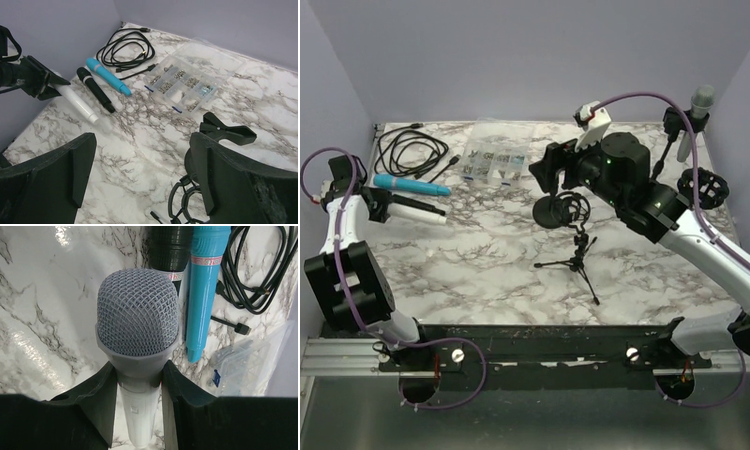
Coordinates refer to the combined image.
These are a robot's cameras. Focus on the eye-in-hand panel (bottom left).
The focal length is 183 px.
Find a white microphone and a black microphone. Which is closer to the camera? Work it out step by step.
White microphone: pixel (137, 310), depth ≈ 8.8 cm
Black microphone: pixel (170, 244), depth ≈ 17.7 cm
Depths: 8.8 < 17.7
Answer: white microphone
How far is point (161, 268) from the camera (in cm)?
19.2
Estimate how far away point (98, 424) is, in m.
0.076
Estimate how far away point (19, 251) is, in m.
0.157
